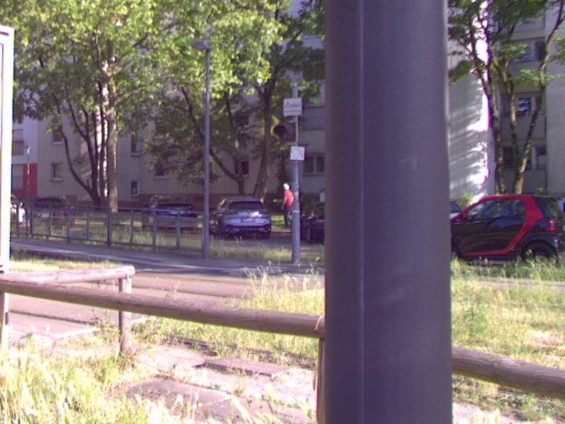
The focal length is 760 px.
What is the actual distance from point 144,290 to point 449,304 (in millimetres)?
4231

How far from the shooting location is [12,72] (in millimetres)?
5959

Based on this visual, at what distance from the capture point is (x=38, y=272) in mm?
4978

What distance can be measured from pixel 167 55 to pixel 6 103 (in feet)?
83.4

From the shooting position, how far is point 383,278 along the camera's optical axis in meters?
12.3

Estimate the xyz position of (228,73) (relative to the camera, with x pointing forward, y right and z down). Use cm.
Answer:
(3043, -218, -536)

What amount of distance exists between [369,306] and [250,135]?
40169mm

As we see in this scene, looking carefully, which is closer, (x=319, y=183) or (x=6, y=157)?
(x=6, y=157)

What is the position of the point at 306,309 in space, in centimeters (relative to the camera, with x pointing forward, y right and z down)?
(925, 23, 110)

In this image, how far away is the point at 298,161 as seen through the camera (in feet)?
158

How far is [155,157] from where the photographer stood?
48712 mm

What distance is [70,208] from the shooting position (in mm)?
18560

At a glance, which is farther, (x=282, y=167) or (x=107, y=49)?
(x=282, y=167)

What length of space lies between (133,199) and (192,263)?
3769 cm

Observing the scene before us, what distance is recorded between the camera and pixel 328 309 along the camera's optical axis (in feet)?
29.6

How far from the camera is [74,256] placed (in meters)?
15.4

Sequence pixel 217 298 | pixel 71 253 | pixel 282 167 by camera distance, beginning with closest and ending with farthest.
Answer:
pixel 217 298, pixel 71 253, pixel 282 167

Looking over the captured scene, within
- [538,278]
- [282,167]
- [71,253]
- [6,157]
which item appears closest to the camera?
[6,157]

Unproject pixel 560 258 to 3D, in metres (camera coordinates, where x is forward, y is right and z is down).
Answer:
(14.43, 4.58, 0.75)

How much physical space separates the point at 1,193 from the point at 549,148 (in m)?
40.1

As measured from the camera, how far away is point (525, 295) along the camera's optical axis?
11034mm

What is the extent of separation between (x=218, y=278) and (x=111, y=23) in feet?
63.3

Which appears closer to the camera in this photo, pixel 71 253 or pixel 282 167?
pixel 71 253
